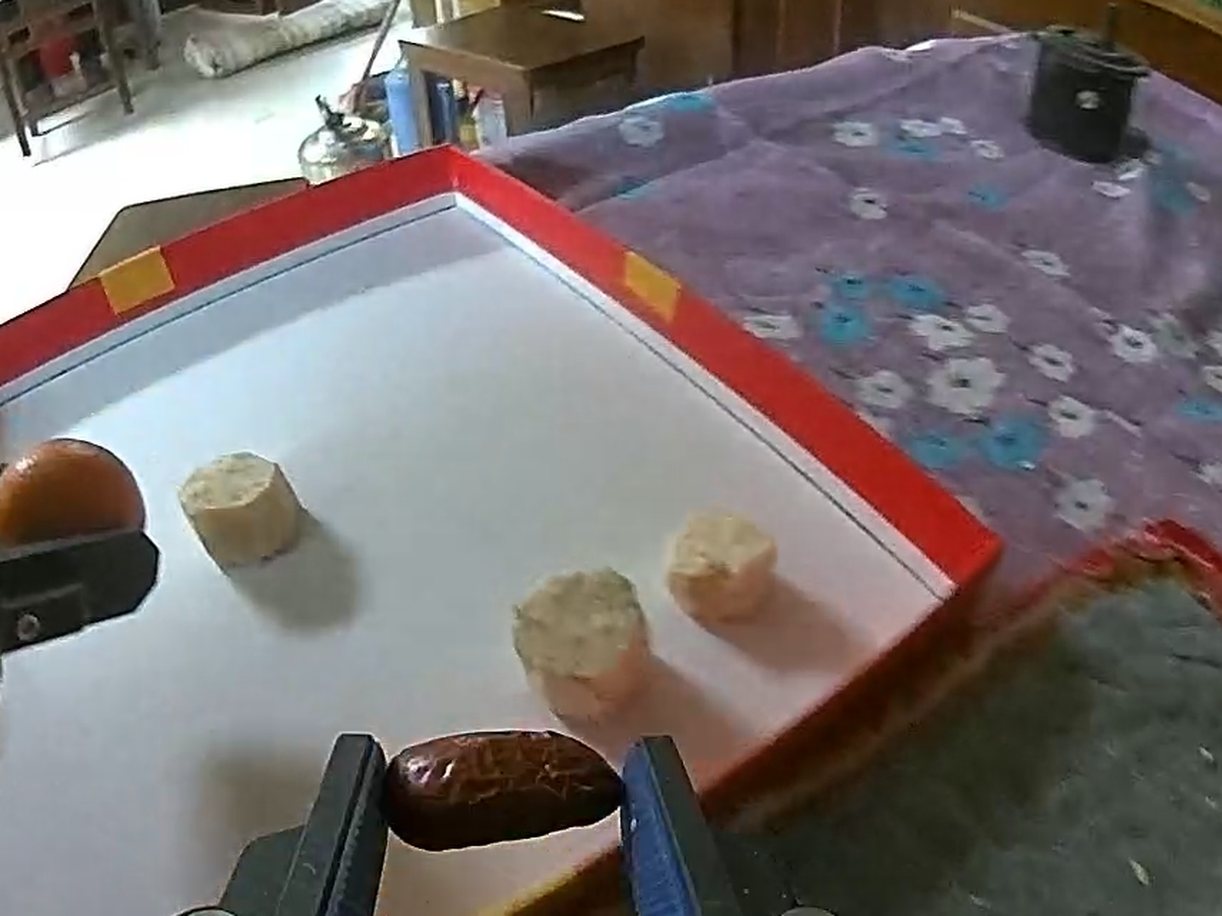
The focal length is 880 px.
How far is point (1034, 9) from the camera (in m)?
0.922
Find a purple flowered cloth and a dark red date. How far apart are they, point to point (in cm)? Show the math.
Purple flowered cloth: pixel (981, 297), depth ≈ 28.2 cm
Dark red date: pixel (498, 789), depth ≈ 11.5 cm
Difference in the image plane ≈ 21.9 cm
Depth difference = 28.2 - 11.5 = 16.7 cm
Straight-line distance = √(difference in the image plane² + depth difference²) = √(21.9² + 16.7²) = 27.5 cm
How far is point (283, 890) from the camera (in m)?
0.084
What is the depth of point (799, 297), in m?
0.288
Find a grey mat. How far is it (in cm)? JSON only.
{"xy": [1124, 812], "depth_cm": 15.3}
